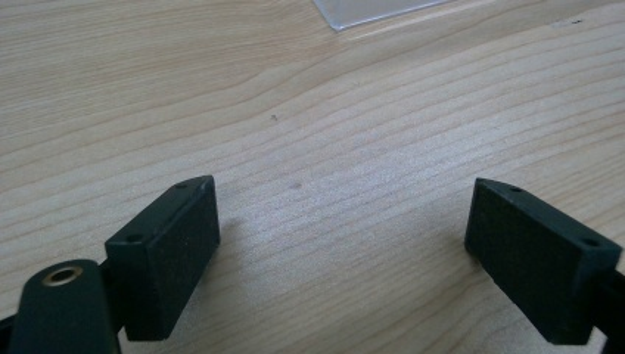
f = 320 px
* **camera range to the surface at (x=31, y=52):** 142mm
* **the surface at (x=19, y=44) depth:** 144mm
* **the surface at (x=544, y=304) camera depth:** 65mm
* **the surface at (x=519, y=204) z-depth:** 72mm
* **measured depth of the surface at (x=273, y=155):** 117mm
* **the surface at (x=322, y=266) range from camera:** 99mm
